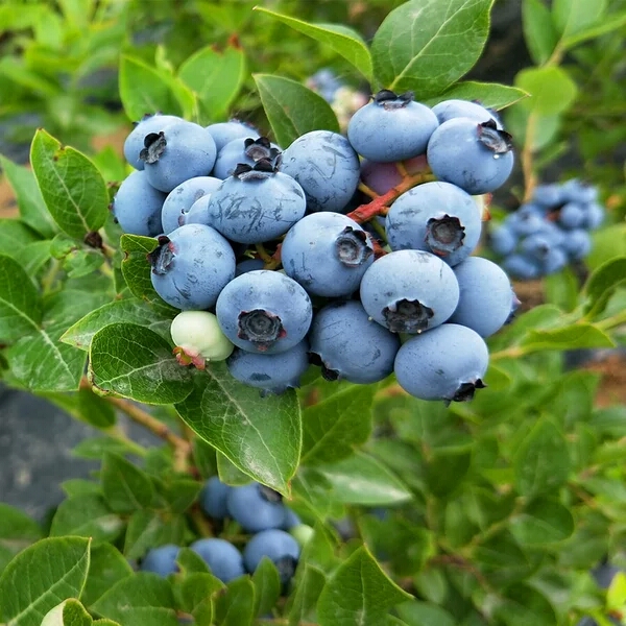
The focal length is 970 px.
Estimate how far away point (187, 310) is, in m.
0.173
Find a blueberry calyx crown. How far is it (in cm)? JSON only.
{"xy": [260, 328], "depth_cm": 16.3}
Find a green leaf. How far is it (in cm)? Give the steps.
Pixel: (246, 426)
Edge pixels: (195, 384), (296, 466)
Span in the image = sqrt((296 - 195)^2 + (466 - 384)^2) = 130 px
True span ≈ 2.5 cm
Depth = focal length * true span / span in the image = 970 * 2.5 / 130 = 18.7 cm
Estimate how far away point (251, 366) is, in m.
0.175
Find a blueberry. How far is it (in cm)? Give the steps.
Pixel: (409, 291)
Edge pixels: (361, 290), (458, 292)
Span in the image = sqrt((458 - 361)^2 + (292 - 290)^2) = 97 px
True span ≈ 1.7 cm
Depth = focal length * true span / span in the image = 970 * 1.7 / 97 = 17.0 cm
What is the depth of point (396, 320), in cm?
16.6
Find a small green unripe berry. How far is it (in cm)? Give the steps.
Pixel: (199, 338)
Edge pixels: (173, 319), (224, 359)
Span in the image = sqrt((224 - 173)^2 + (359 - 319)^2) = 65 px
True span ≈ 1.1 cm
Depth = focal length * true span / span in the image = 970 * 1.1 / 65 = 16.4 cm
